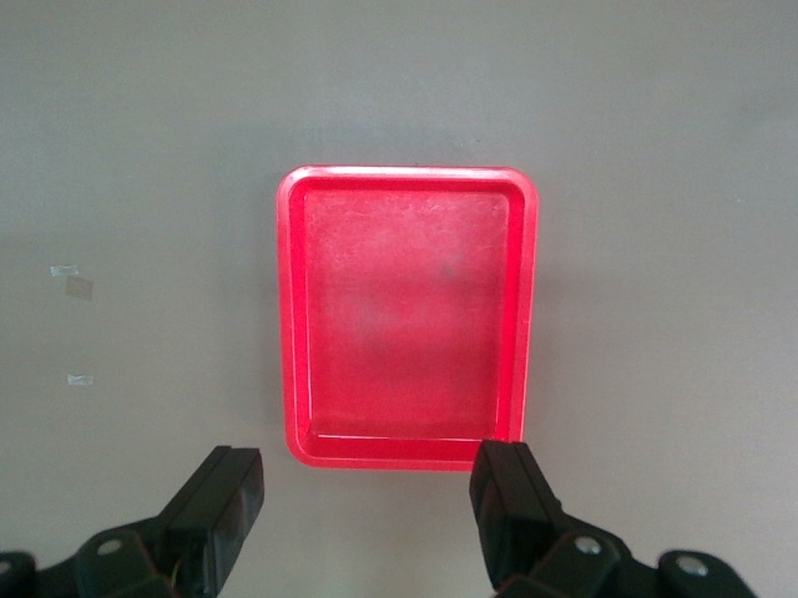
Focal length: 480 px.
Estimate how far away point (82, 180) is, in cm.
52.0
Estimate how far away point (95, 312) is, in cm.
55.0
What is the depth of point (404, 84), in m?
0.491
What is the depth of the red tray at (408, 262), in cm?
52.6
